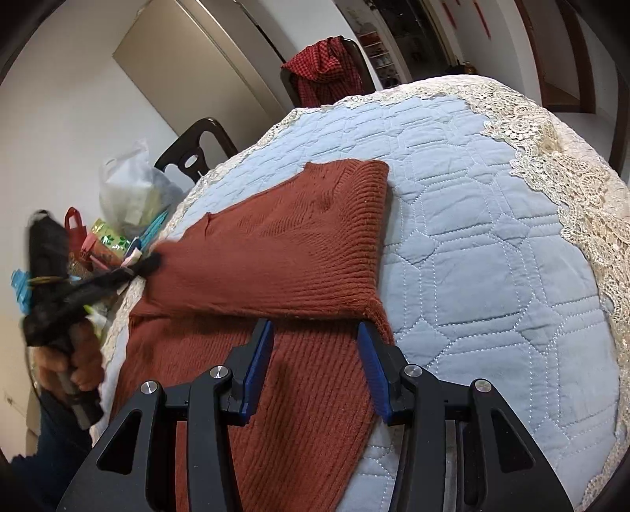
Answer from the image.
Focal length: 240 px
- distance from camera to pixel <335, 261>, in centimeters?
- Looking through the camera, pixel <335, 261> is about 14.1 cm away.
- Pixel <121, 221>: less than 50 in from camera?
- yes
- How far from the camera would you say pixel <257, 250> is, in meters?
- The camera is separated from pixel <257, 250> by 0.193 m.
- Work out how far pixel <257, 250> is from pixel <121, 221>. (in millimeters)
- The real-world distance between pixel <257, 250> and pixel <121, 221> is approximately 919 mm.
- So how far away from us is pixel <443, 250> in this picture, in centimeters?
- Pixel <443, 250> lies at roughly 12.6 cm from the camera.
